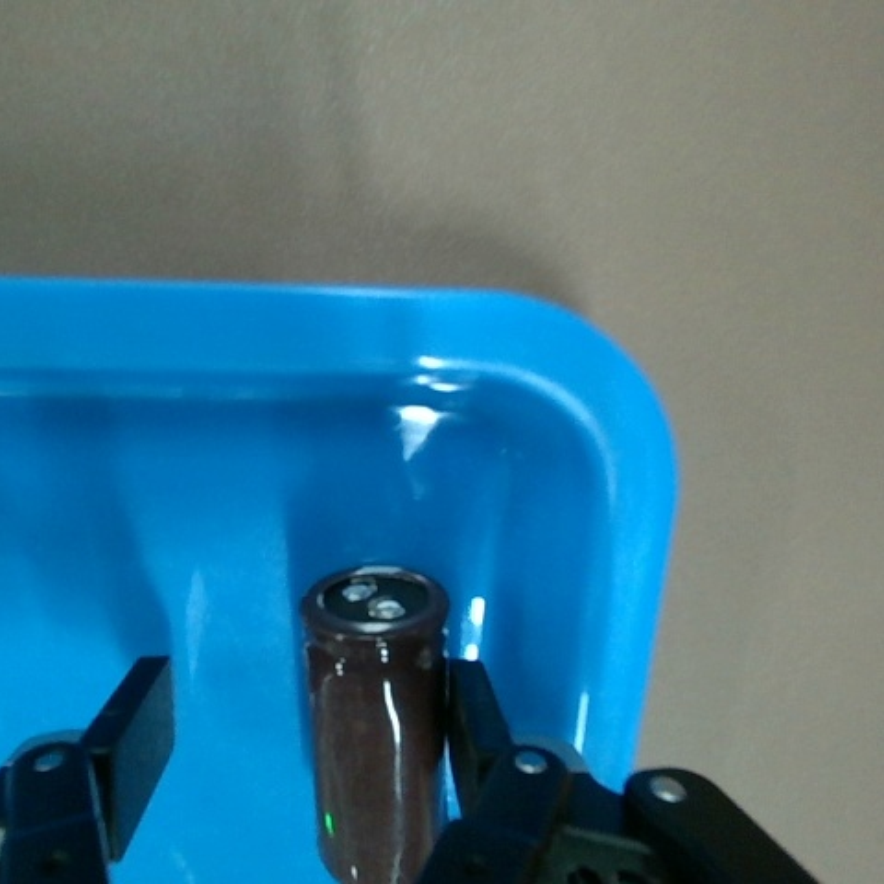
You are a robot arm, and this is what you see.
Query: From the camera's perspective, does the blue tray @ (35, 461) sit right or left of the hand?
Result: left
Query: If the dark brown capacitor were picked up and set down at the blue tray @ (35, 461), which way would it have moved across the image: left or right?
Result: left
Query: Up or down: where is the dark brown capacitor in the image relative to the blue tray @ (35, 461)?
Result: down
